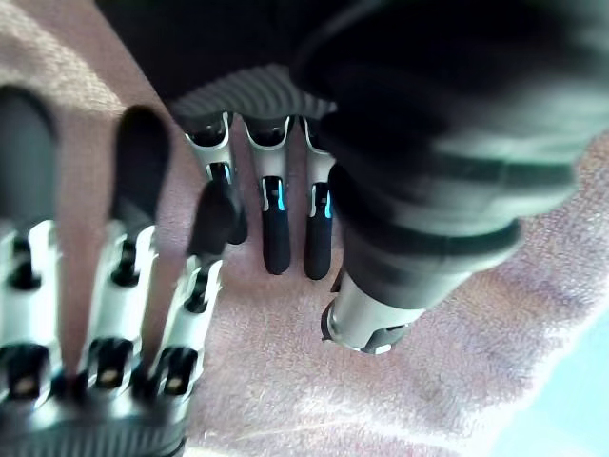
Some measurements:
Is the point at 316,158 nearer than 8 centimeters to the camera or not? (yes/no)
No
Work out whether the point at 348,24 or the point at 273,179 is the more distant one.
point at 273,179
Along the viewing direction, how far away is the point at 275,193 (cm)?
14.9
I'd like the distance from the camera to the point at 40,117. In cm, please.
13.4
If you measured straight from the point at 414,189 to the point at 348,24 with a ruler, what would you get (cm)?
3.5
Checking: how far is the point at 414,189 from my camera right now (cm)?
5.4
